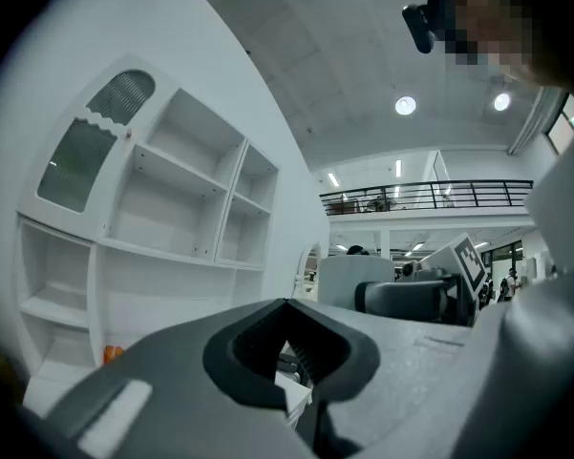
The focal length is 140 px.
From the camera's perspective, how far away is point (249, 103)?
957mm

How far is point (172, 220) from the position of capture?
1.878ft

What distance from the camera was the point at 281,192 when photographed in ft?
4.282

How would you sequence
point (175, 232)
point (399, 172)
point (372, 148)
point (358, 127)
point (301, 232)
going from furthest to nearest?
point (399, 172), point (372, 148), point (358, 127), point (301, 232), point (175, 232)

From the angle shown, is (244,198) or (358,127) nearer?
(244,198)

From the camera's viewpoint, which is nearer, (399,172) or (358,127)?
(358,127)

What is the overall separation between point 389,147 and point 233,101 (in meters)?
4.894

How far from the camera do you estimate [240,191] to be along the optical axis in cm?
90.5

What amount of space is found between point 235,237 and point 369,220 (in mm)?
3890

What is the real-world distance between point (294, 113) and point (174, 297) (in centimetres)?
478.8

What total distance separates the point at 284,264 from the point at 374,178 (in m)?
5.272

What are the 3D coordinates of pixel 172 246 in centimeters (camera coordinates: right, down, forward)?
(-54.0, 8.4, 57.0)

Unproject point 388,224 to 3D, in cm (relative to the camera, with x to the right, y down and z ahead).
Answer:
(271.4, -11.8, 342.1)

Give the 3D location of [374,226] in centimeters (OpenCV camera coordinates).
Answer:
(241.0, -7.1, 361.5)

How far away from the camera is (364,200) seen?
4.149m

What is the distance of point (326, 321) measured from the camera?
0.243 ft

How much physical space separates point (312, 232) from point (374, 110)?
4.000 metres

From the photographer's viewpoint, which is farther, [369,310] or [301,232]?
[301,232]

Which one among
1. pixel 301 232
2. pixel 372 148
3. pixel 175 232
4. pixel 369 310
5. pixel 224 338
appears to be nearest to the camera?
pixel 224 338

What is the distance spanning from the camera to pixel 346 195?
15.364 feet

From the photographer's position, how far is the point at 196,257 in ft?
1.971

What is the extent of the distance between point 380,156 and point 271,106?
4.390 meters

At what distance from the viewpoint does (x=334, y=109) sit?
315.7 centimetres
